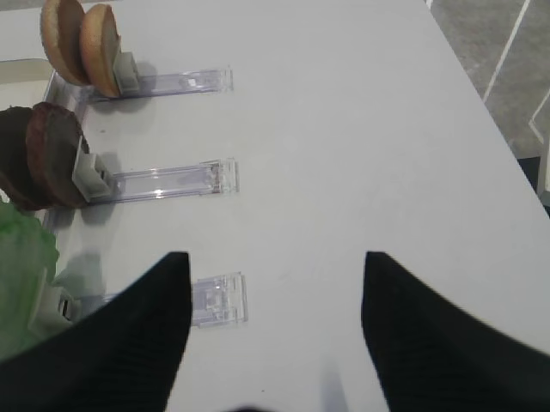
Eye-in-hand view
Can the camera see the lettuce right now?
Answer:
yes
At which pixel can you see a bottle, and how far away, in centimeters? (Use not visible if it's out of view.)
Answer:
not visible
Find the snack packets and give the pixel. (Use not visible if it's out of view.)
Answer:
not visible
